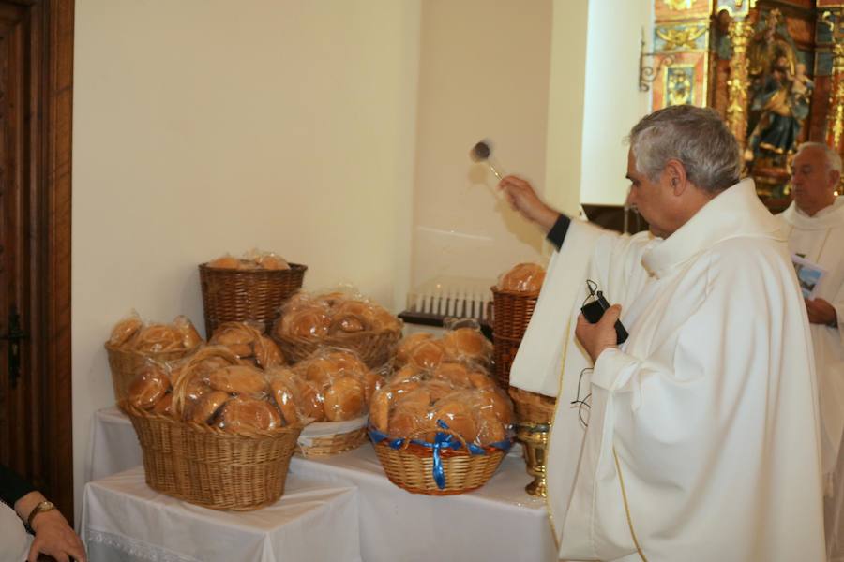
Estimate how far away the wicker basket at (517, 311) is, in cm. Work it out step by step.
Endpoints: (513, 291), (513, 340)
Actual size ≈ 18.2 cm
Apparent size = 340 − 291 = 49 px
Focal length ≈ 890 px
Depth = focal length × actual size / apparent size = 890 × 18.2 / 49 = 330.6 cm
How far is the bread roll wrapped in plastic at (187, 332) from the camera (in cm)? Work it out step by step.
Endpoints: (179, 315), (195, 348)
Actual size ≈ 15.3 cm
Apparent size = √((195 − 179)² + (348 − 315)²) = 37 px
Depth = focal length × actual size / apparent size = 890 × 15.3 / 37 = 368.0 cm
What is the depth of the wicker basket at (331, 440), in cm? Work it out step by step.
Endpoints: (297, 443), (367, 435)
Actual size ≈ 25.9 cm
Apparent size = √((367 − 297)² + (443 − 435)²) = 70 px
Depth = focal length × actual size / apparent size = 890 × 25.9 / 70 = 329.3 cm
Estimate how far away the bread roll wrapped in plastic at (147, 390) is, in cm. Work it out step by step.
Endpoints: (153, 363), (153, 412)
Actual size ≈ 16.6 cm
Apparent size = 412 − 363 = 49 px
Depth = focal length × actual size / apparent size = 890 × 16.6 / 49 = 301.5 cm
